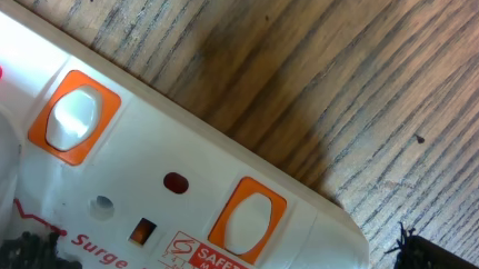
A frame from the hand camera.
(1) The socket at <152, 202> is on the left or the right of the end effector? Format: JSON
Solution: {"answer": "left"}
(2) Tell me how much farther the gripper must advance to line up with the socket at <152, 202>. Measure in mm. Format: JSON
Solution: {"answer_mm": 9}
(3) Vertically, in the gripper's view, how far is the socket at <152, 202> from the jaws' center line, in mm? Format: JSON Use signs: + is down.
Solution: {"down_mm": -10}
